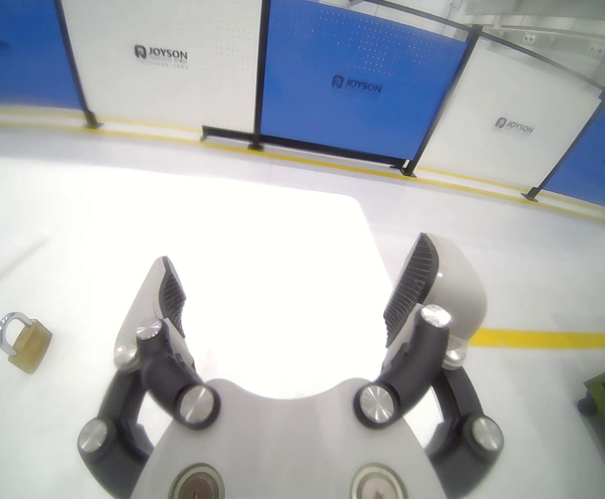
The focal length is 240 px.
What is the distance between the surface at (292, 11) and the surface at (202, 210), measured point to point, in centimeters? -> Approximately 172.6 cm
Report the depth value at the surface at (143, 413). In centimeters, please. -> Approximately 21.0 cm
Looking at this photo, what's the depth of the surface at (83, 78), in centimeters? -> Approximately 157.4 cm
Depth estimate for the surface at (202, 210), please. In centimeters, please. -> Approximately 42.7 cm
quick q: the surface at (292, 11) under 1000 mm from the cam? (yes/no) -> No
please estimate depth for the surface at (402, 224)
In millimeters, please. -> Approximately 1624 mm
